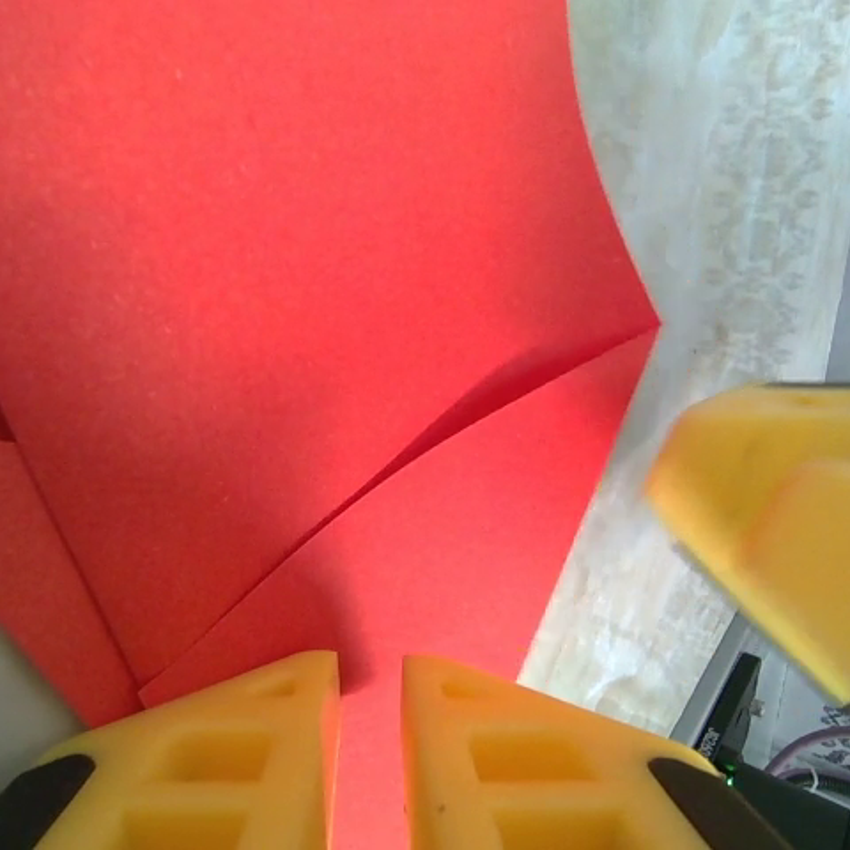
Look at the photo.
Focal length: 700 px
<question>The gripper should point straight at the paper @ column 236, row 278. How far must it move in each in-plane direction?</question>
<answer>1.4 centimetres left / 5.4 centimetres up.</answer>
